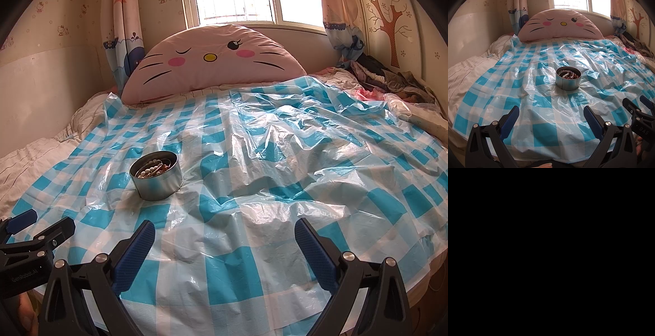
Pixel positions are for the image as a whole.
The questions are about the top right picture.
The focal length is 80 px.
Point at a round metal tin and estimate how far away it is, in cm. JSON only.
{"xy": [568, 80], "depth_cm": 26.1}
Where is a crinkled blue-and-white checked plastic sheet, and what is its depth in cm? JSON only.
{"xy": [538, 103], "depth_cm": 22.4}
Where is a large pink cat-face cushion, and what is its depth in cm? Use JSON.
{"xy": [560, 27], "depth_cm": 75.4}
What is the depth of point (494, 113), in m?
0.190
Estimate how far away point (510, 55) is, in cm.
54.6
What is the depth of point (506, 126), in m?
0.067
